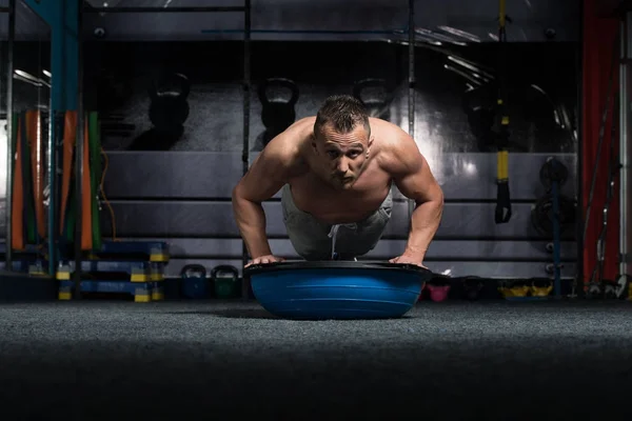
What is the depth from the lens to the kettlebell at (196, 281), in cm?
746.1
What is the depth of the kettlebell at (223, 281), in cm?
735.9
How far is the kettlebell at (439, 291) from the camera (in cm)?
721.9
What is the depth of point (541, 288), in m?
7.283
